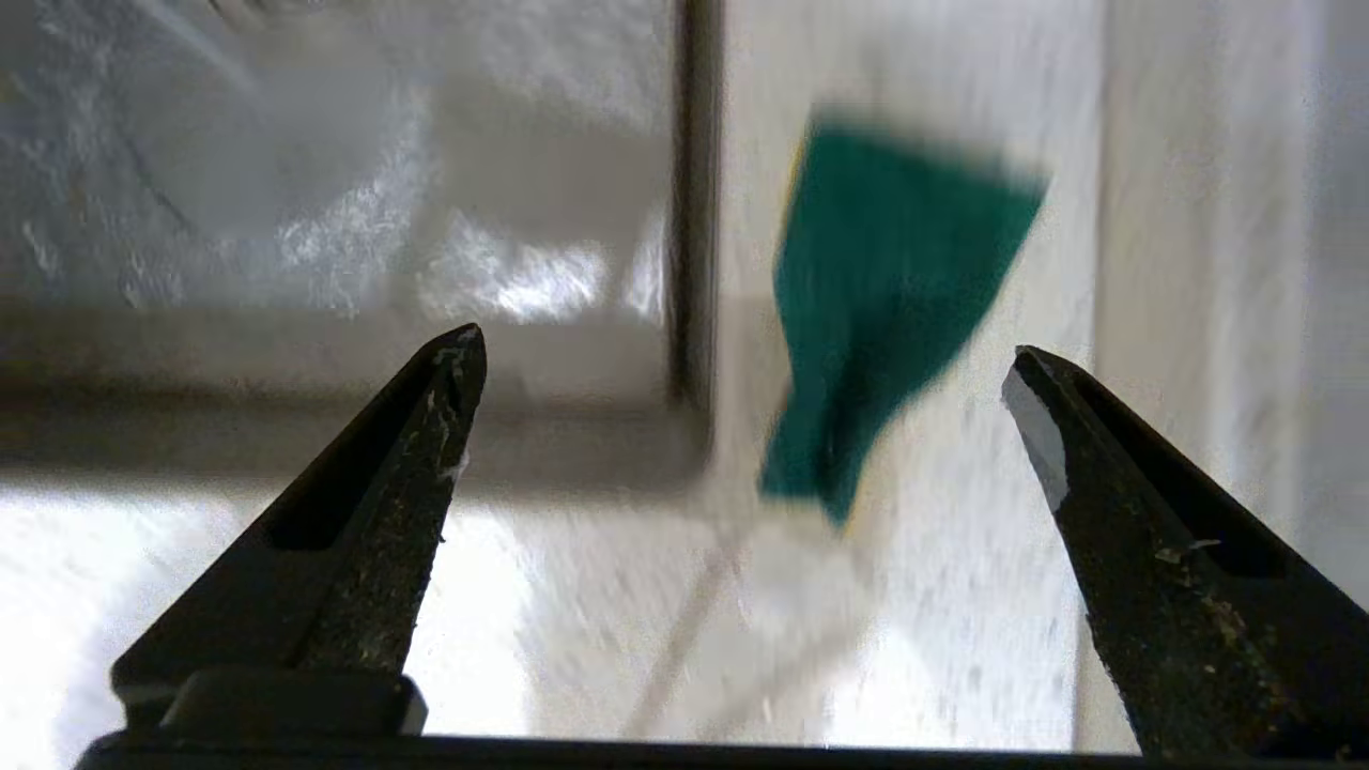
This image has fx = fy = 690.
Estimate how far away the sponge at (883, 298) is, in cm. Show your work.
Actual span ≈ 10.5 cm
Edge pixels: (819, 504), (931, 147)
Apparent span = sqrt((931 - 819)^2 + (504 - 147)^2) = 374 px
Depth = focal length * actual span / apparent span = 690 * 10.5 / 374 = 19.4 cm
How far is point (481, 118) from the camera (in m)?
0.206
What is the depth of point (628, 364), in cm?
20.6
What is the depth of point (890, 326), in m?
0.191
